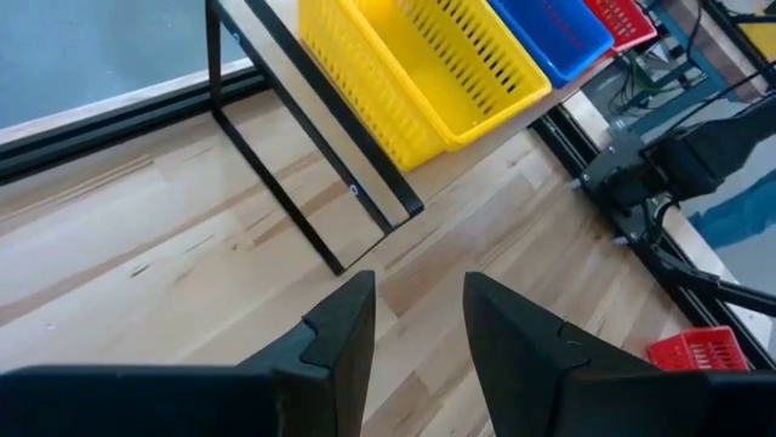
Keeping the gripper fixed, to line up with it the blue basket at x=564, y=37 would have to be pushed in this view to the left.
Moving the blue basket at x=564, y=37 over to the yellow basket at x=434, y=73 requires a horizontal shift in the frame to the left.
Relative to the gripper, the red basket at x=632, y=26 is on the right.
